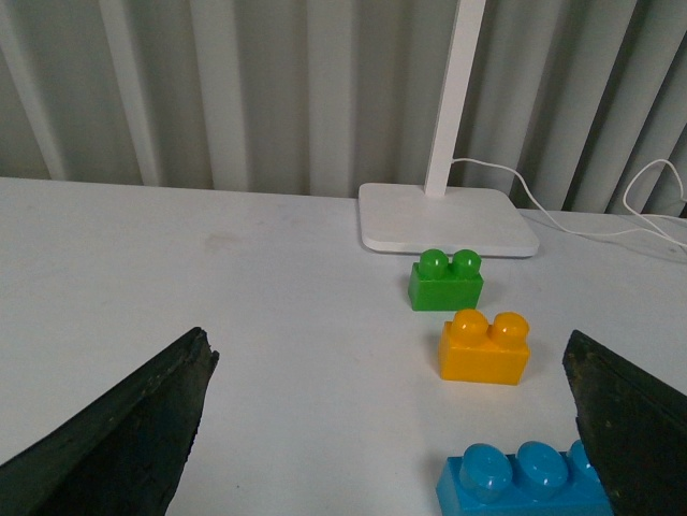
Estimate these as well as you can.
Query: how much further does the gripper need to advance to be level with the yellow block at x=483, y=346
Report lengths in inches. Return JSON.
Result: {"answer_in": 7}
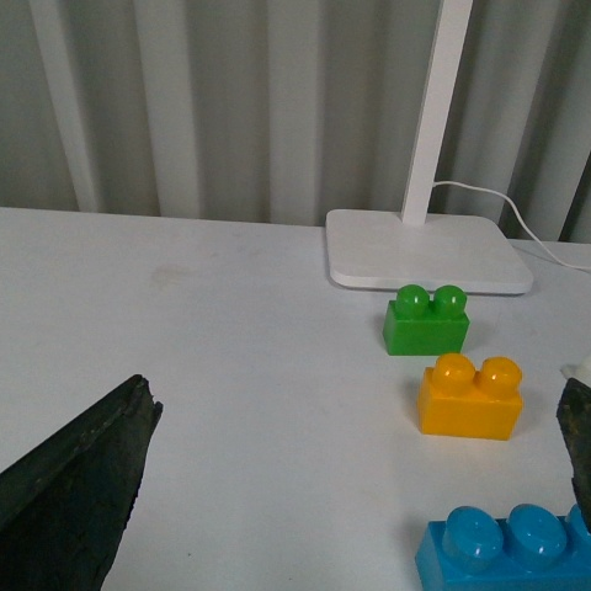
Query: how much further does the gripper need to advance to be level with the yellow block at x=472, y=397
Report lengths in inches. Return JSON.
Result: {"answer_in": 7}
